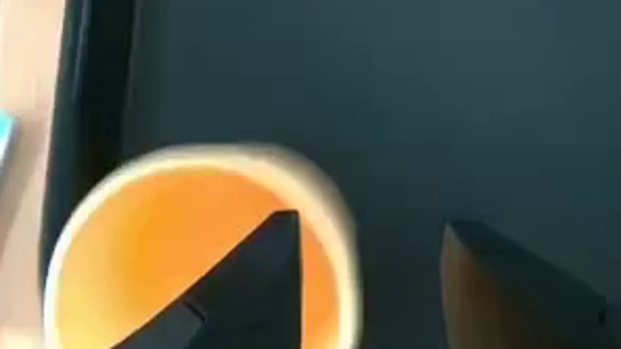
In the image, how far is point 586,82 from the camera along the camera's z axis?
0.867 ft

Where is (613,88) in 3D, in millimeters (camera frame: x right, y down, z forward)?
(119, -34, 264)

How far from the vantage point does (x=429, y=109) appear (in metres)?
0.27

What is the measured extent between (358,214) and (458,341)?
176 millimetres

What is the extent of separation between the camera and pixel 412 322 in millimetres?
273

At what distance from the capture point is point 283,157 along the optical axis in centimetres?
27.4

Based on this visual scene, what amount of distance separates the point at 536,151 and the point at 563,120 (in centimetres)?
1.6

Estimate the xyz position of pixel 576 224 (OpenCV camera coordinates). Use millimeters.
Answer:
(104, 19, 267)

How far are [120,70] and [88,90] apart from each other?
1.7 cm

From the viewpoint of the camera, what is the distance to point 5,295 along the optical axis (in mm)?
289

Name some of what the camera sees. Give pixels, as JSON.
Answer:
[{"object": "mug", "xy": [139, 262]}]

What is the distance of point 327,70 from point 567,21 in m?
0.10

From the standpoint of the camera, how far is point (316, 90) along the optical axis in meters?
0.27

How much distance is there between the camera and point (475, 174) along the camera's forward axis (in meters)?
0.27

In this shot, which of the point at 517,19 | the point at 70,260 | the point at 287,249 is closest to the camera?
the point at 287,249

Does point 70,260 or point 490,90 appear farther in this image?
point 490,90

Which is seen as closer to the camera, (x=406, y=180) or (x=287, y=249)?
(x=287, y=249)

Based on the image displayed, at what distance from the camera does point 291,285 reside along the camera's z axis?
9.1 cm
